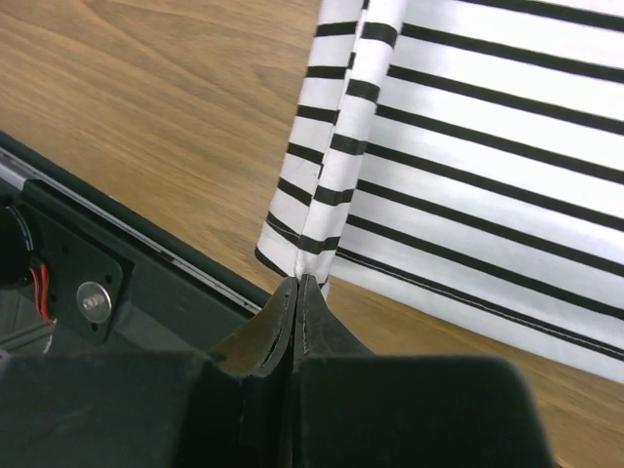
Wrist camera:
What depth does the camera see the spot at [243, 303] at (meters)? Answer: 0.24 m
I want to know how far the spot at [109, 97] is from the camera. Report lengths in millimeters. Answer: 239 mm
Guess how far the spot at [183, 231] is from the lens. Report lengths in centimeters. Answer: 24 cm
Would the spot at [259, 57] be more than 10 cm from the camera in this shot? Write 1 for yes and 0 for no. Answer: 1
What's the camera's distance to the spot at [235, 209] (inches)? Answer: 9 in
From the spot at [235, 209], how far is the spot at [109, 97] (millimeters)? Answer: 110 mm
